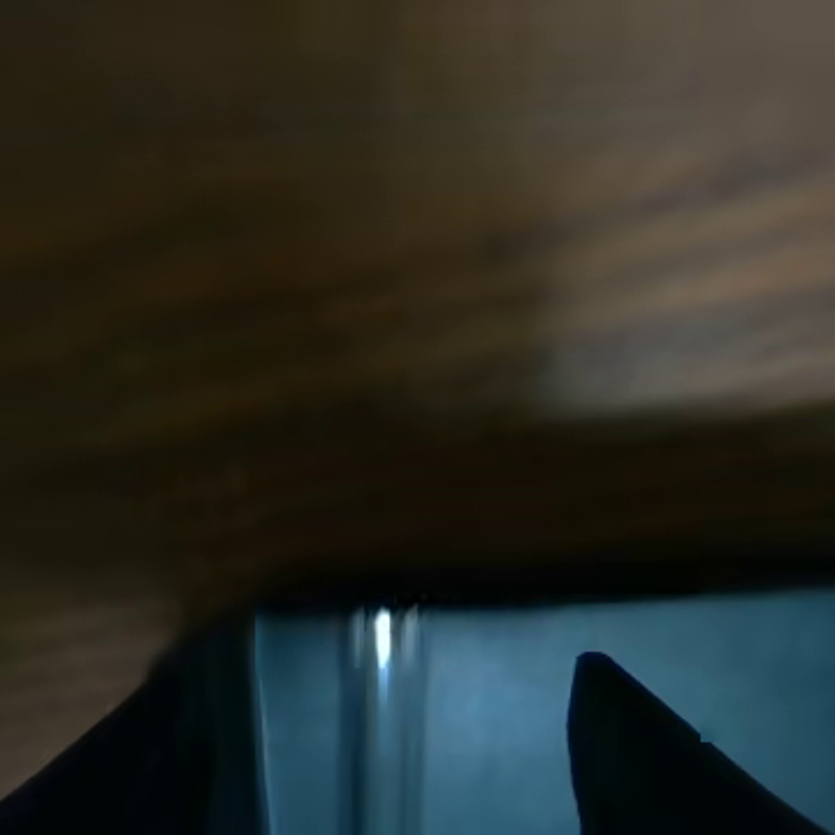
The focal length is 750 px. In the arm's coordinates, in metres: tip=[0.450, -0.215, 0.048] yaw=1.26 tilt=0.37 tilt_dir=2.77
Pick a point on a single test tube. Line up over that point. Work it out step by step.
Single test tube: at (383, 717)
Going straight down, the gripper lands at: (387, 579)
Offset right in the picture ≈ 0.000 m
Offset up in the picture ≈ -0.029 m
Picture right, in the arm's axes = (cos(yaw), sin(yaw)) = (cos(1.26), sin(1.26)) = (0.306, 0.952)
Picture up, in the arm's axes = (-sin(yaw), cos(yaw)) = (-0.952, 0.306)
Move = offset right × picture right + offset up × picture up = 0.000 × (0.306, 0.952) + (-0.029) × (-0.952, 0.306) = (0.028, -0.009) m
Target = tip + move = (0.450, -0.215) + (0.028, -0.009) = (0.478, -0.224) m
Distance to move = √(0.028² + (-0.009)²) = 0.029 m
Lined up before the move (within 0.02 m)? 0.029 ≥ 0.02, so no
